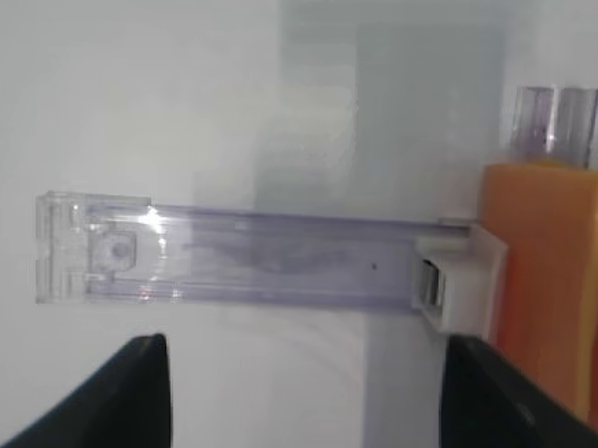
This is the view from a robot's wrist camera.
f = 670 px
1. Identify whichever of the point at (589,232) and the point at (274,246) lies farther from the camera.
the point at (274,246)
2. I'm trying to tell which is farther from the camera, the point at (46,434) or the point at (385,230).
the point at (385,230)
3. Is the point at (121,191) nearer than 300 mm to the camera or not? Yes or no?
yes
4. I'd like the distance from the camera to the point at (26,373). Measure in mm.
251 mm
